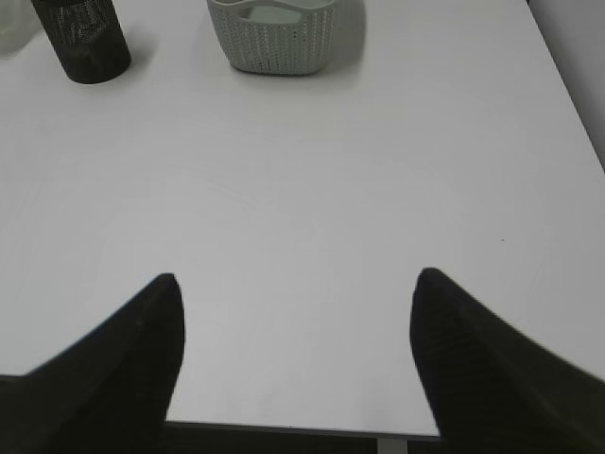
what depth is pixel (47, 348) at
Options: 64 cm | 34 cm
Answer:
34 cm
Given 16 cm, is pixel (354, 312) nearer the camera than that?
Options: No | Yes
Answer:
No
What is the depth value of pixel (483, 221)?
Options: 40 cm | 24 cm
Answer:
40 cm
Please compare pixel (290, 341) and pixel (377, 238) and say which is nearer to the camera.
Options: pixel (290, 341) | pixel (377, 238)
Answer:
pixel (290, 341)
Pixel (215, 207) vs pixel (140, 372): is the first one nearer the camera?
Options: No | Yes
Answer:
No
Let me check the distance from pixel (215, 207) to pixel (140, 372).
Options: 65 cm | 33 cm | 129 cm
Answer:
33 cm
